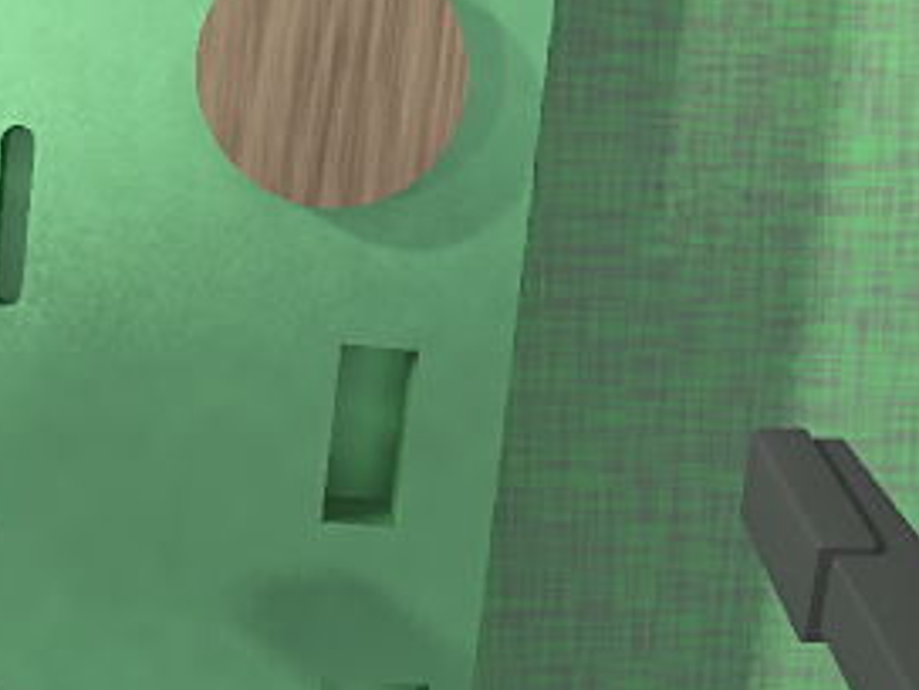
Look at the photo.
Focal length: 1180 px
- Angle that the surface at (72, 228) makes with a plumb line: 90°
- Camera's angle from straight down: 13°
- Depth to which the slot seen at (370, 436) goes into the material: 0.5 inches
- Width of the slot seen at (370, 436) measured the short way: 0.4 inches
